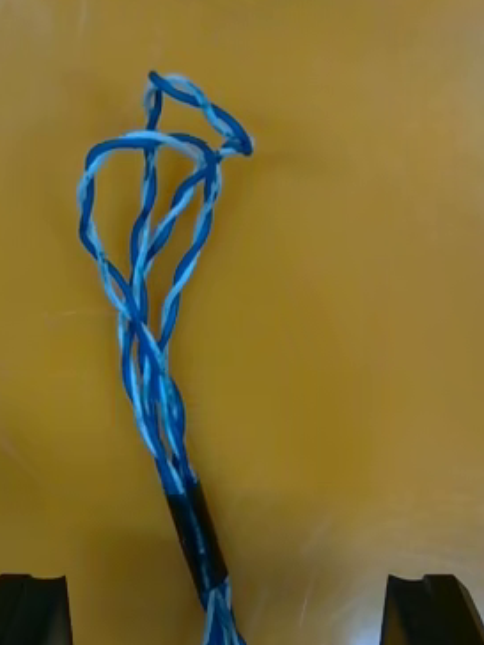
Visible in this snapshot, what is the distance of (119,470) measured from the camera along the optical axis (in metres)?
0.117

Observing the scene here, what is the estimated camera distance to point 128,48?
0.324 feet

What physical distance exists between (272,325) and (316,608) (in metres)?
0.052

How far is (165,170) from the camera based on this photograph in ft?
0.339

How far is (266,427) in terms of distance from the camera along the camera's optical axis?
0.117m

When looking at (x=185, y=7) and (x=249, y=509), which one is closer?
(x=185, y=7)

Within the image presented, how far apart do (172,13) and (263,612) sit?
0.329 ft

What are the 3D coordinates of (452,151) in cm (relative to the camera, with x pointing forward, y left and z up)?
(10.6, -3.2, 2.6)

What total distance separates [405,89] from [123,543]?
0.086m

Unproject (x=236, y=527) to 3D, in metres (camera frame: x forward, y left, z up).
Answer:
(0.121, 0.001, -0.034)

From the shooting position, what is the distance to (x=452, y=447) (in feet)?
0.393

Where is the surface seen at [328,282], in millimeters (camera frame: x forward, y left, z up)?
(110, -14, 6)

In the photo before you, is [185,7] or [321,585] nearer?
[185,7]

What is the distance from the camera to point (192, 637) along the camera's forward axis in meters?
0.127

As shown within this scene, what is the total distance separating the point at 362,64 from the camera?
0.101 metres

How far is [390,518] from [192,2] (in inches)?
3.53

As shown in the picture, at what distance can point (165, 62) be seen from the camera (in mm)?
100

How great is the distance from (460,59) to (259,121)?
3.1 centimetres

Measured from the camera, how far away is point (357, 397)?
11.6 centimetres
